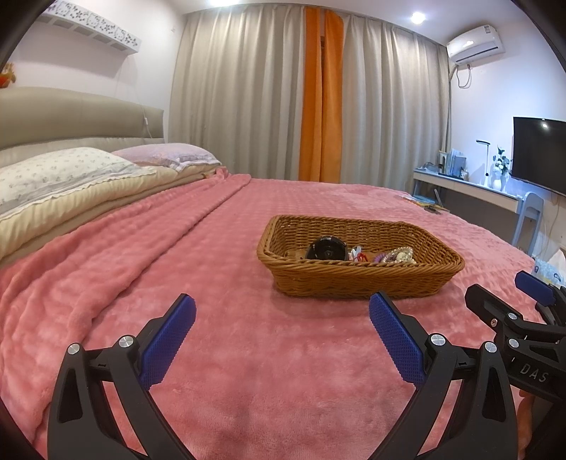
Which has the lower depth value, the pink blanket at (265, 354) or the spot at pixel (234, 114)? pink blanket at (265, 354)
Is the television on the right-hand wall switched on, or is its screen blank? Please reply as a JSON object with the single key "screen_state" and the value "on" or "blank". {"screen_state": "blank"}
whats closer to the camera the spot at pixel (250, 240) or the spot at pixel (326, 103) spot at pixel (250, 240)
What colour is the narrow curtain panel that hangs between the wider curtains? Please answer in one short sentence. The narrow curtain panel is orange.
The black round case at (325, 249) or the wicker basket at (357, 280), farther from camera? black round case
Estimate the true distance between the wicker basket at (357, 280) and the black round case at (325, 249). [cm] 7.2
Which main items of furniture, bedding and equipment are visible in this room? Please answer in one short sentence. The room contains a bed with pillows and a cover, a basket, curtains, a desk, a chair, a television and an air conditioner.
